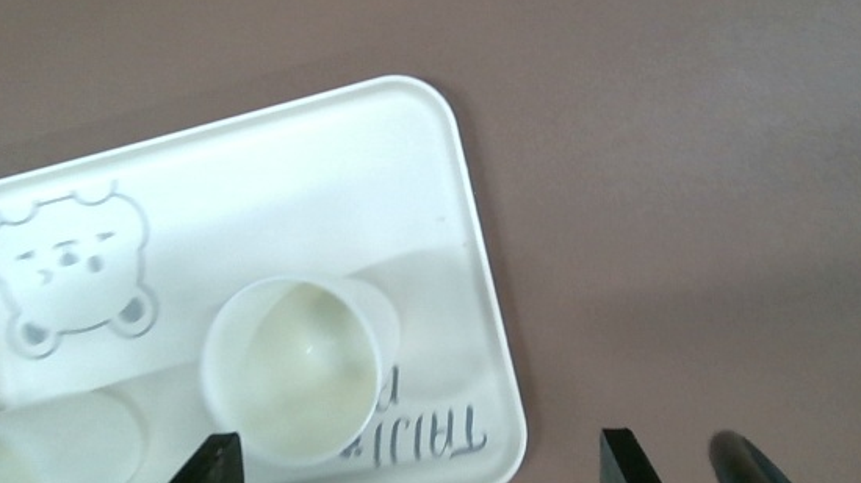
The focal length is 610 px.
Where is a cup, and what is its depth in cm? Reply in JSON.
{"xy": [302, 346], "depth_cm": 32.8}
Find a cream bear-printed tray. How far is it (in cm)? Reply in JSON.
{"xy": [100, 263], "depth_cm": 33.9}
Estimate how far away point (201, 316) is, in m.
0.334
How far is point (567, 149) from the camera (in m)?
0.312
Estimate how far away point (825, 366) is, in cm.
30.0
